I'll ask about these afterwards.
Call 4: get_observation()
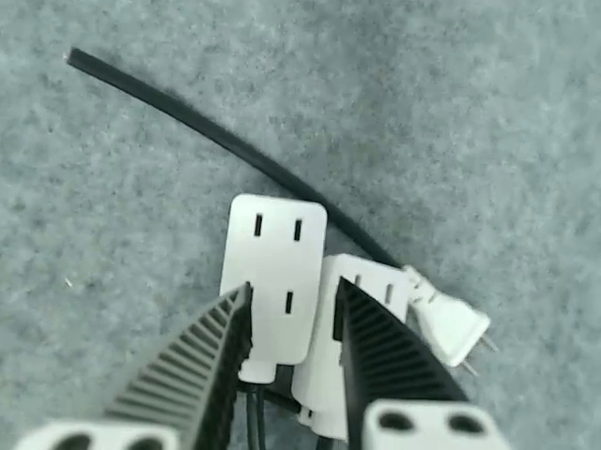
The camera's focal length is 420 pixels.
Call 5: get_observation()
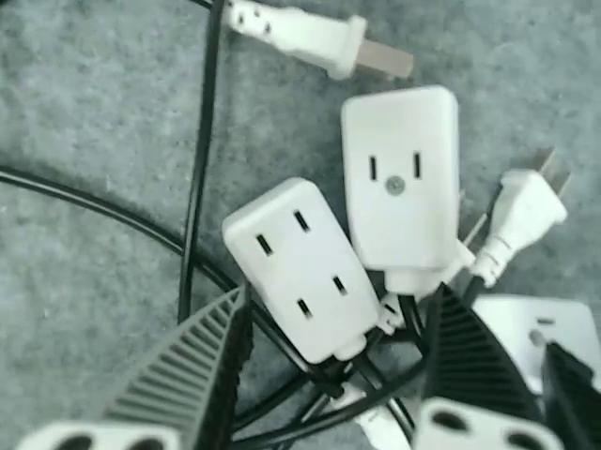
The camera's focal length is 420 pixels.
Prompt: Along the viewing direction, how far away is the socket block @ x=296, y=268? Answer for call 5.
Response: 11.8 centimeters

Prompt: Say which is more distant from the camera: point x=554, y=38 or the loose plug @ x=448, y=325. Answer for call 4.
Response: point x=554, y=38

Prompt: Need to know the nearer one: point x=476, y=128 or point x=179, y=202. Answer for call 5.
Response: point x=179, y=202

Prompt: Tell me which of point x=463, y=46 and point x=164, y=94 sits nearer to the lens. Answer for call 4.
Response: point x=164, y=94

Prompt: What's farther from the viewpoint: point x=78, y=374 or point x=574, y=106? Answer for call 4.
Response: point x=574, y=106

